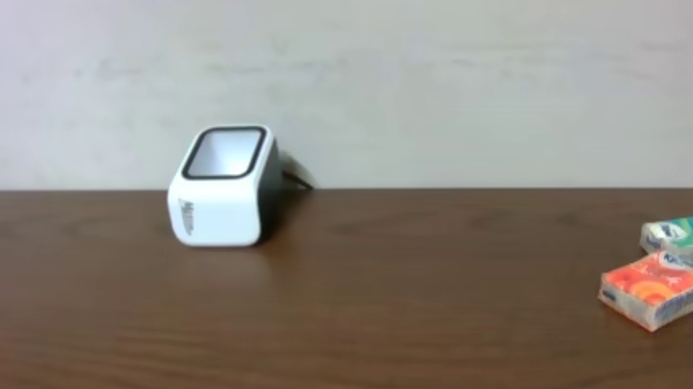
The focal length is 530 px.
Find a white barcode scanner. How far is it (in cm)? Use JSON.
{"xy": [226, 183], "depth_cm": 48.5}
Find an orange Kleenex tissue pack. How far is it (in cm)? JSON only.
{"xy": [661, 286], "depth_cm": 38.0}
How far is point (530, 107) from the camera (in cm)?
56.2
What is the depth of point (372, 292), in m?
0.438
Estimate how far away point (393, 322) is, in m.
0.402
